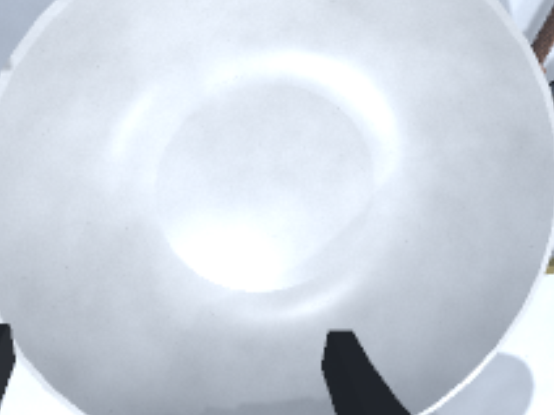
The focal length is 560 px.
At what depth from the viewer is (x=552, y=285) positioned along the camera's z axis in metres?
0.247

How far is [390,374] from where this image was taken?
0.210 metres

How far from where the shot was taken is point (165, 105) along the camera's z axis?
181mm

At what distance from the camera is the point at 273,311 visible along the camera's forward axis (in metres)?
0.220

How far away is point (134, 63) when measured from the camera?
0.164 meters

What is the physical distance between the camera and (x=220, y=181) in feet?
0.643

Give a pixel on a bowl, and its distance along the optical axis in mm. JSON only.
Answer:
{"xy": [262, 184], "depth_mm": 199}
